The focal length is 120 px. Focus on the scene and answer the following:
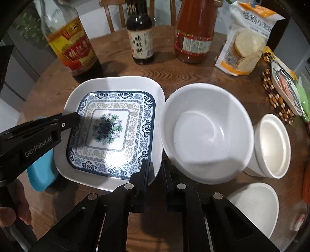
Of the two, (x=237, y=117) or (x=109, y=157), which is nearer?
(x=237, y=117)

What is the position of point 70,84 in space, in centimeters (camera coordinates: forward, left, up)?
(21.7, 19.9, 11.5)

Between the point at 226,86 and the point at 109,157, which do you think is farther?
the point at 226,86

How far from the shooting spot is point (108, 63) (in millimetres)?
226

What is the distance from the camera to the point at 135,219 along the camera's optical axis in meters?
0.130

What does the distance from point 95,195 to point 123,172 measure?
68 mm

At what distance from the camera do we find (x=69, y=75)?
23.1 cm

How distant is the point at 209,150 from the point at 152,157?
0.237ft

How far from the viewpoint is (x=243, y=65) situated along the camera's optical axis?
6.41 inches

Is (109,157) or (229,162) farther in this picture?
(109,157)

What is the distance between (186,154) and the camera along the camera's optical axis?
0.139 metres

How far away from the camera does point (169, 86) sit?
194 mm

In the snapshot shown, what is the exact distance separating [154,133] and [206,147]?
69 mm

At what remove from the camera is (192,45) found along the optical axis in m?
0.161

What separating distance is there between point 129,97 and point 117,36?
0.955 ft

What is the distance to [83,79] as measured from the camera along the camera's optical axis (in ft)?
0.620

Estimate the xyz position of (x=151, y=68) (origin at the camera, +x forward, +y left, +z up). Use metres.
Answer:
(0.211, 0.005, 0.125)

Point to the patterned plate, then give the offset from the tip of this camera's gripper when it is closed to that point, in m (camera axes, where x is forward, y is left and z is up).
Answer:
(108, 128), offset (0.021, 0.061, 0.042)
